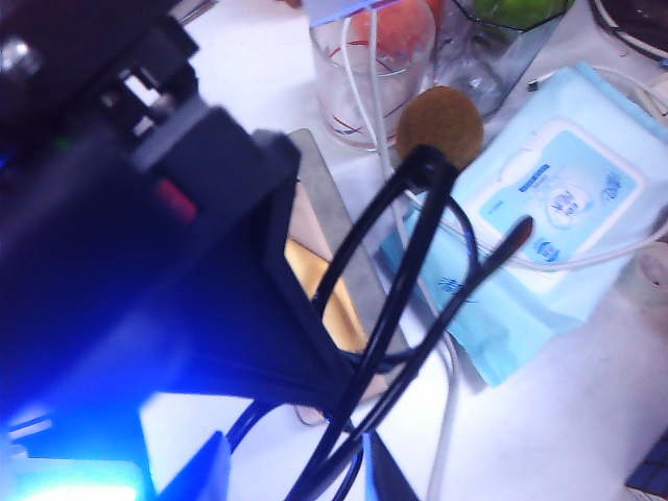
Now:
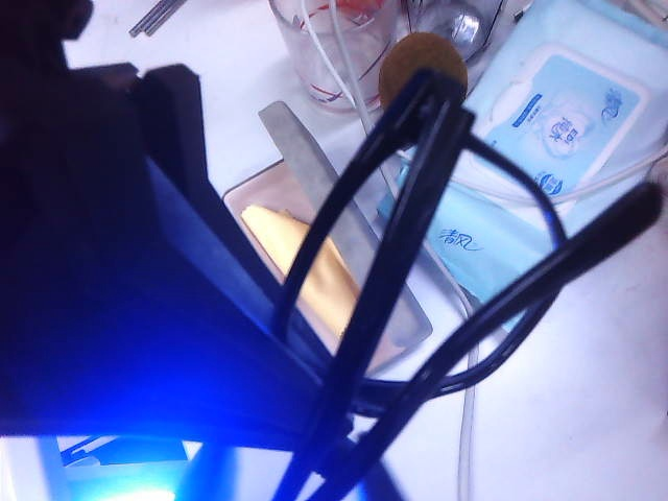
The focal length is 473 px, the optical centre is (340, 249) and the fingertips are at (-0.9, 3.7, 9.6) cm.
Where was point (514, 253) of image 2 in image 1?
[506, 310]
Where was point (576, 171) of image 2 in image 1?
[572, 243]
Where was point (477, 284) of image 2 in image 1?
[466, 335]
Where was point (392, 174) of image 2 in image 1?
[401, 213]
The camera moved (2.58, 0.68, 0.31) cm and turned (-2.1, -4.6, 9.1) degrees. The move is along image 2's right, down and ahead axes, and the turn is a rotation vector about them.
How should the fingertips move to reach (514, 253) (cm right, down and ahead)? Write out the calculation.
Match in image 1: (506, 310)
Lens distortion: small
Corrected for the turn = (506, 310) rotated by (2.1, 4.6, -9.1) degrees = (556, 263)
Disparity in x = 556 - 514 = 42 px
Pixels from centre = 556 - 340 = 216 px
Depth = (focal length · move right - pixels from centre · move ahead) / disparity = (473 · 2.58 - 216 · 0.31) / 42 = (1220.34 - 66.96) / 42 = 1153.38 / 42 = 27.5 cm
Right of the camera = (x - centre x) · depth / focal length = (514 - 340) · 27.5 / 473 = 10.1 cm
Down from the camera = (y - centre y) · depth / focal length = (253 - 249) · 27.5 / 473 = 0.2 cm
Offset = (right, down, depth) - fingertips = (10.1, 0.2, 27.5) - (-0.9, 3.7, 9.6) = (11.0, -3.5, 17.9) cm
If I closed now, would that point be between the fingertips? no
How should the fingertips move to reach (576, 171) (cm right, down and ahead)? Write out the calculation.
Match in image 1: (572, 243)
Lens distortion: small
Corrected for the turn = (572, 243) rotated by (2.1, 4.6, -9.1) degrees = (616, 184)
Disparity in x = 616 - 576 = 40 px
Pixels from centre = 616 - 340 = 276 px
Depth = (focal length · move right - pixels from centre · move ahead) / disparity = (473 · 2.58 - 276 · 0.31) / 40 = (1220.34 - 85.56) / 40 = 1134.78 / 40 = 28.4 cm
Right of the camera = (x - centre x) · depth / focal length = (576 - 340) · 28.4 / 473 = 14.2 cm
Down from the camera = (y - centre y) · depth / focal length = (171 - 249) · 28.4 / 473 = -4.7 cm
Offset = (right, down, depth) - fingertips = (14.2, -4.7, 28.4) - (-0.9, 3.7, 9.6) = (15.1, -8.4, 18.8) cm
If I closed now, would that point be between the fingertips? no
